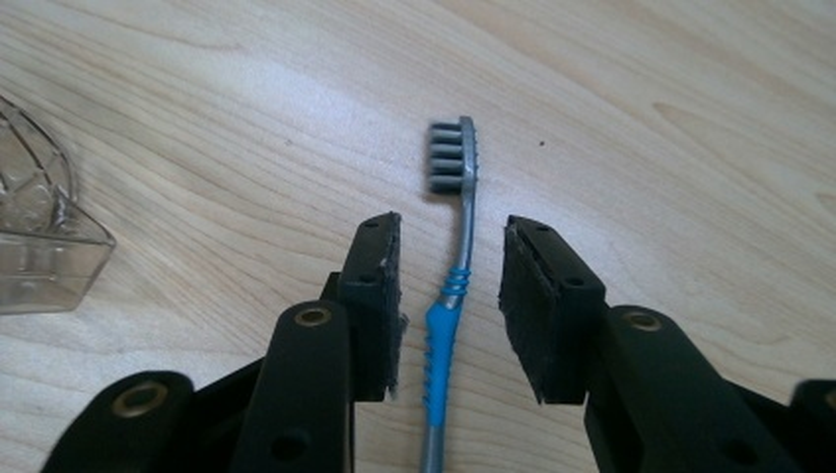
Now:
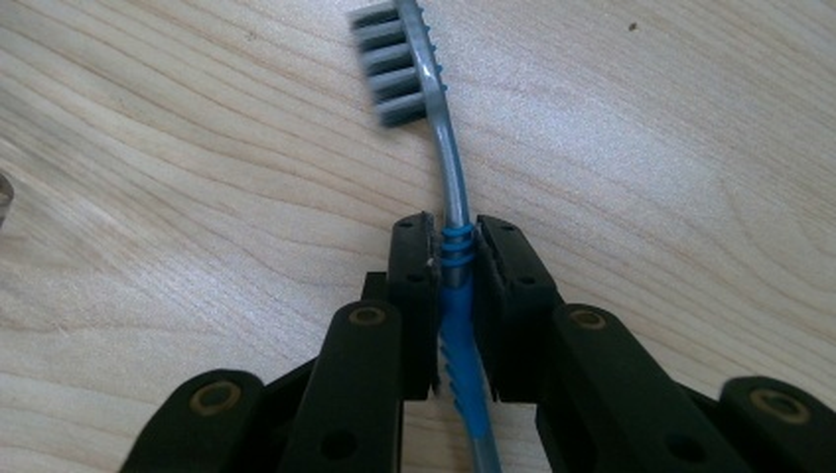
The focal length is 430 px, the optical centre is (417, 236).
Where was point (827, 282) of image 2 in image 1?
[691, 313]
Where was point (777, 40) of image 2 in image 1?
[633, 153]
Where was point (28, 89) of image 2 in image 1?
[127, 174]
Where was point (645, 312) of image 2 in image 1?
hidden
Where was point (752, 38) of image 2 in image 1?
[617, 151]
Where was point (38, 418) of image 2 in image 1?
hidden
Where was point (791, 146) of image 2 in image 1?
[653, 219]
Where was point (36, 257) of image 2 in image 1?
[111, 294]
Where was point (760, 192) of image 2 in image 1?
[637, 249]
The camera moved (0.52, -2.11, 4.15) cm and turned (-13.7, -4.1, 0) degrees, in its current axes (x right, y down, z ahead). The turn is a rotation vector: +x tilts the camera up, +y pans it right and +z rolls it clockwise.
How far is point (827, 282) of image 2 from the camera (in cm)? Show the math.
Same point in image 1: (691, 313)
Lens distortion: small
Corrected for the turn = (691, 313) rotated by (13.7, 4.1, 0) degrees = (732, 211)
Disparity in x = 732 - 827 = -95 px
Pixels from centre = 732 - 417 = 315 px
Depth = (focal length · move right - pixels from centre · move ahead) / disparity = (430 · 0.52 - 315 · 4.15) / (-95) = (223.6 - 1307.25) / (-95) = -1083.65 / (-95) = 11.4 cm
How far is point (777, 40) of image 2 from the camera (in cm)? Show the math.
Same point in image 1: (633, 153)
Lens distortion: small
Corrected for the turn = (633, 153) rotated by (13.7, 4.1, 0) degrees = (693, 33)
Disparity in x = 693 - 777 = -84 px
Pixels from centre = 693 - 417 = 276 px
Depth = (focal length · move right - pixels from centre · move ahead) / disparity = (430 · 0.52 - 276 · 4.15) / (-84) = (223.6 - 1145.4) / (-84) = -921.8 / (-84) = 11.0 cm
